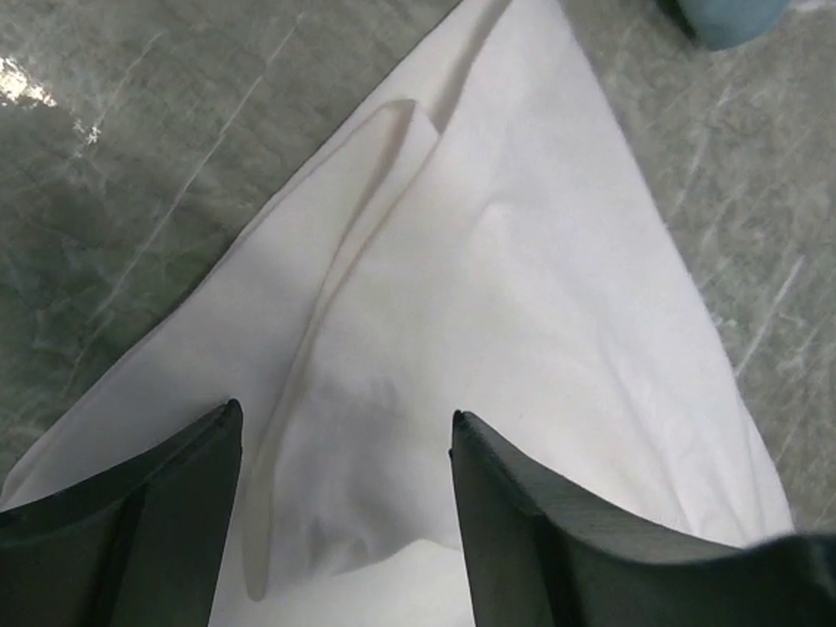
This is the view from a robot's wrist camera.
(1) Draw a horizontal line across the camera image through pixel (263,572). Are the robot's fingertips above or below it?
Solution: The robot's fingertips appear above pixel (263,572) in the camera image.
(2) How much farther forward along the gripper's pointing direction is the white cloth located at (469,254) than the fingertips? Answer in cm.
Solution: Approx. 6.2 cm.
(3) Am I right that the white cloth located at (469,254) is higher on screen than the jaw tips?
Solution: Yes.
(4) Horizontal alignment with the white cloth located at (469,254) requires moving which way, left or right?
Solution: From what I can see, right.
